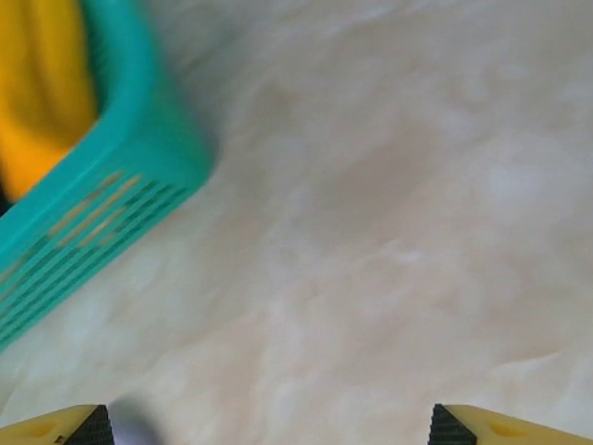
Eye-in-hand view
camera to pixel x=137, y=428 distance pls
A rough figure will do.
Roughly 25 cm from the viewpoint.
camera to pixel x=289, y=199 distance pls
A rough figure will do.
Roughly 24 cm from the viewpoint.
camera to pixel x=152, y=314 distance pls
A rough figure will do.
Roughly 26 cm from the viewpoint.
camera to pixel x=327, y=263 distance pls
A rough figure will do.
Roughly 23 cm from the viewpoint.
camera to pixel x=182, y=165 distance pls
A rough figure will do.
Roughly 23 cm from the viewpoint.
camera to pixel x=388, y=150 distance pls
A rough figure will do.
Roughly 23 cm from the viewpoint.
